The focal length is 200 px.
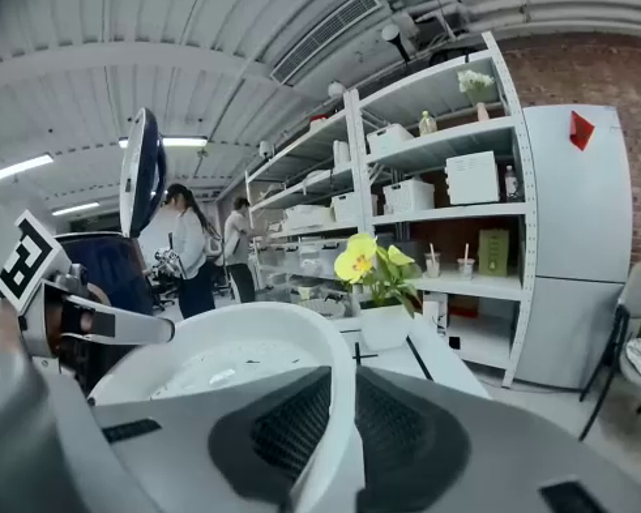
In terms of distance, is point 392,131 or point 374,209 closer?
point 392,131

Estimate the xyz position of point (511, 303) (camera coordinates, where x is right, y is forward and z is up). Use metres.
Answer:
(1.365, 1.020, -0.319)

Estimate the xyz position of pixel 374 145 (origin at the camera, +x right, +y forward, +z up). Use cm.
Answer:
(33.5, 118.3, 73.4)

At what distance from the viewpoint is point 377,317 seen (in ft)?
0.740

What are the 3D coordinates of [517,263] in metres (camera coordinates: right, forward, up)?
(1.382, 1.004, -0.019)

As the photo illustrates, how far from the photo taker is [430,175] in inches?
57.80

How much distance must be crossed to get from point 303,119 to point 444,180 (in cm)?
196.8

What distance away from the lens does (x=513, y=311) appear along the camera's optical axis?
39.21 inches

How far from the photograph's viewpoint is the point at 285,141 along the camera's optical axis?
2962 millimetres

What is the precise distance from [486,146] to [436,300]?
99.7cm

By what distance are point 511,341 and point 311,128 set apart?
7.479ft

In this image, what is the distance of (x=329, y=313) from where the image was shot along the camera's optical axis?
1551 mm

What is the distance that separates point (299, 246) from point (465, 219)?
1.384 meters

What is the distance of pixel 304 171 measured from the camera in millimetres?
2577

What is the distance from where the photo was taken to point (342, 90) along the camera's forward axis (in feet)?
4.445

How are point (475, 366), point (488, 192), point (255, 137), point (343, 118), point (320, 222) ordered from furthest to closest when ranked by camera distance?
point (255, 137), point (320, 222), point (343, 118), point (475, 366), point (488, 192)

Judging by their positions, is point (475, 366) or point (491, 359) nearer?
point (491, 359)

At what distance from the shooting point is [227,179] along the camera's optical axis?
507.7cm

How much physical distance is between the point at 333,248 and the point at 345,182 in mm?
701

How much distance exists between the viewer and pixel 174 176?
13.489 feet

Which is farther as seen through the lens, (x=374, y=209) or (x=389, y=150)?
(x=374, y=209)

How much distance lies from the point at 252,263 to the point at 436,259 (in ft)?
9.300

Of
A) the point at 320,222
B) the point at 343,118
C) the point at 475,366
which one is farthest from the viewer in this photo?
the point at 320,222
